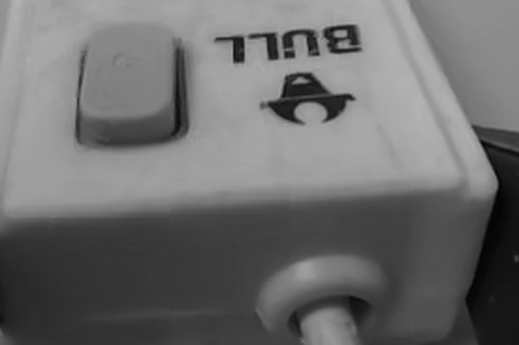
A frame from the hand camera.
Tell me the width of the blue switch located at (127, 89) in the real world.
Probably around 12 millimetres.
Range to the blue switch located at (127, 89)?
Somewhere near 82 millimetres.
